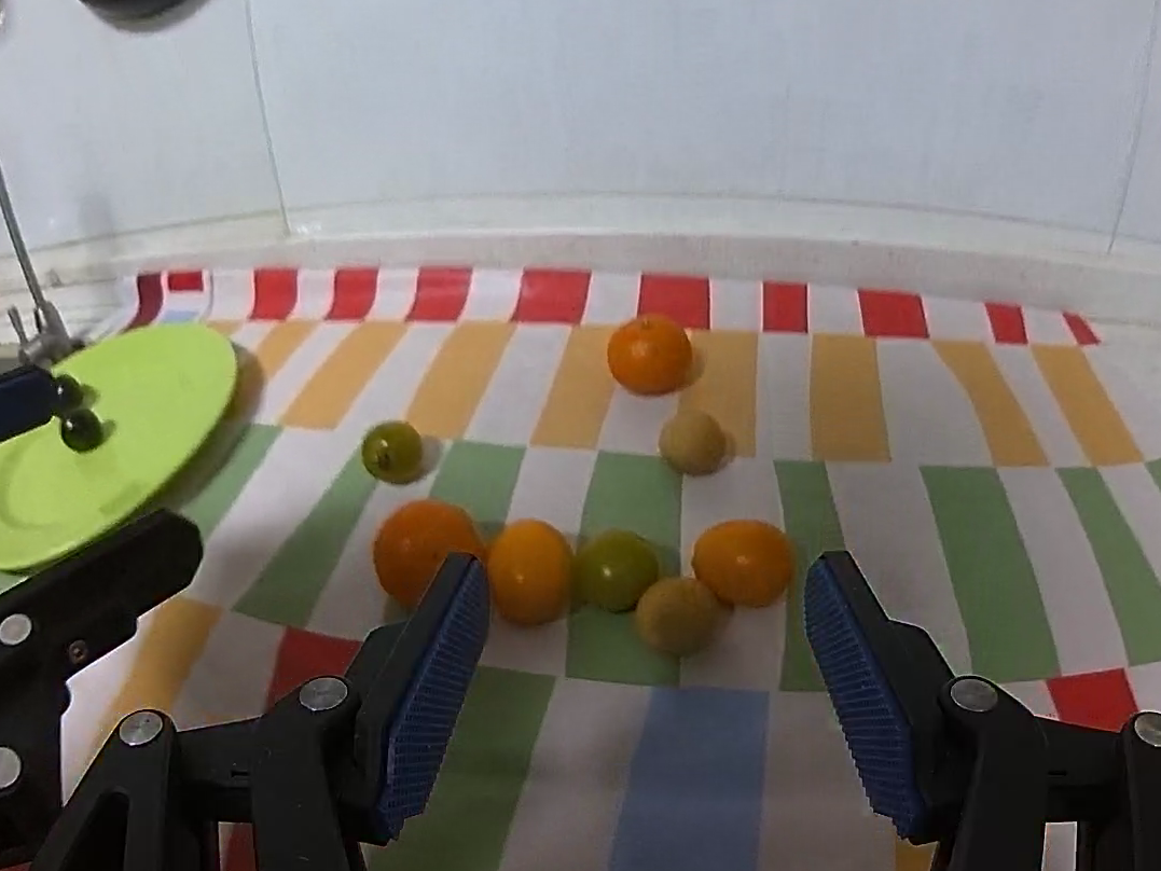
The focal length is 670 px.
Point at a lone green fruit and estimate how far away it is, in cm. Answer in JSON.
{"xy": [392, 451], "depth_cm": 27.1}
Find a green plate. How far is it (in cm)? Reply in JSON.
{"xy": [99, 438], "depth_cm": 29.2}
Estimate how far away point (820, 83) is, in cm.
34.9
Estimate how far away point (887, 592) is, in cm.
23.1
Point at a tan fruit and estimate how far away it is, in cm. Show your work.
Position in the image: (692, 443)
Endpoints: (667, 420), (720, 467)
Span in pixels = √((720 − 667)² + (467 − 420)²) = 71 px
True span ≈ 3.0 cm
Distance = focal length × true span / span in pixels = 670 × 3.0 / 71 = 28.3 cm
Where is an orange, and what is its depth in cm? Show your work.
Position in the image: (649, 354)
Endpoints: (606, 360), (697, 351)
Span in pixels = √((697 − 606)² + (360 − 351)²) = 91 px
True span ≈ 4.5 cm
Distance = focal length × true span / span in pixels = 670 × 4.5 / 91 = 33.1 cm
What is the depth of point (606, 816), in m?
0.165
